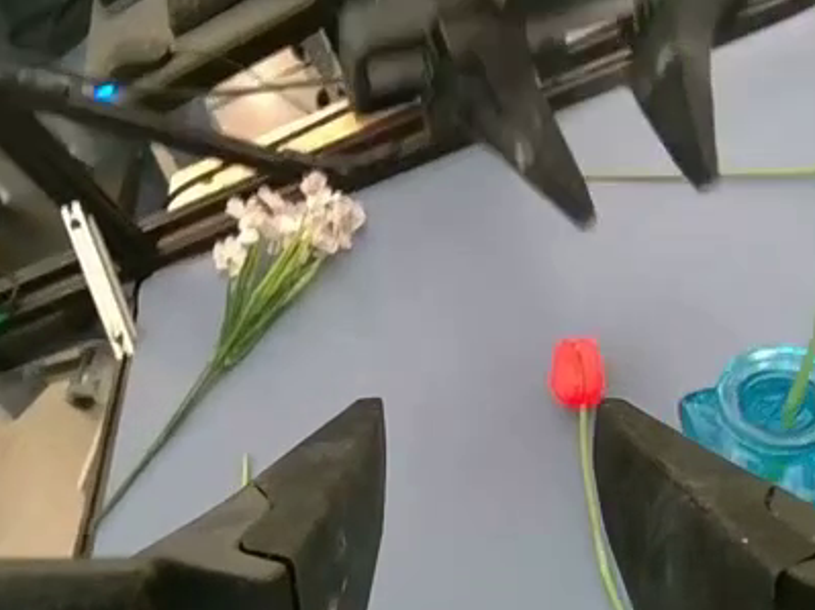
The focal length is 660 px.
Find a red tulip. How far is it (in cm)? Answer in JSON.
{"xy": [577, 378], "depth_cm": 41.3}
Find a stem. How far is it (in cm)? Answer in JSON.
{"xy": [213, 374], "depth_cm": 57.4}
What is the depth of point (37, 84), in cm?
55.1
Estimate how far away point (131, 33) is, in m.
0.984
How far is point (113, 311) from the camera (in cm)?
63.1
